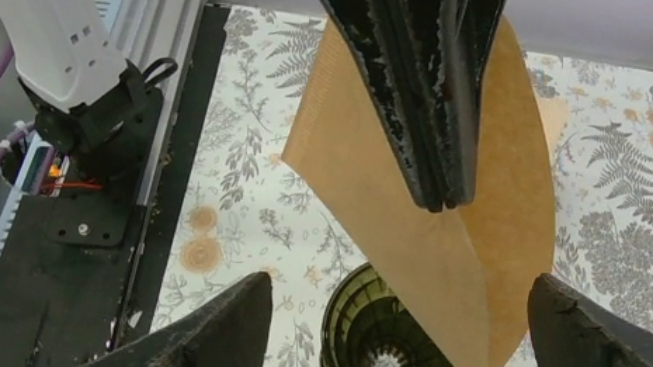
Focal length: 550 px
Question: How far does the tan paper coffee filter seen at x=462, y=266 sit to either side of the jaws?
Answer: 1.8 cm right

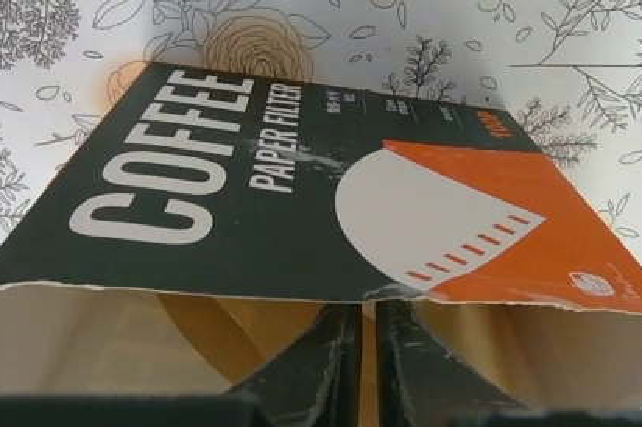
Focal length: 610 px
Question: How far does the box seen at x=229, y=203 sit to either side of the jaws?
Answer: 3.0 cm left

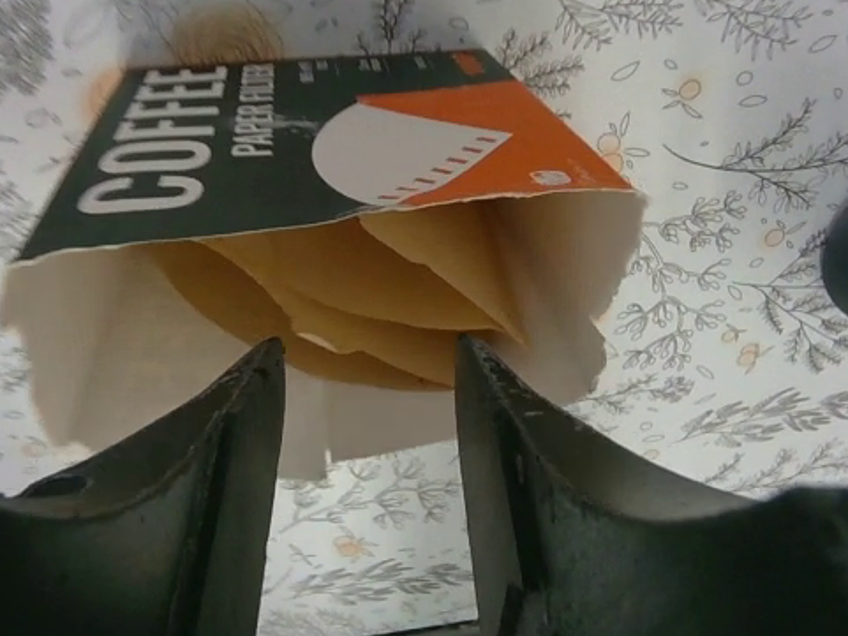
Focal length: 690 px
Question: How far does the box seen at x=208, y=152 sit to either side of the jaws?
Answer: 4.1 cm left

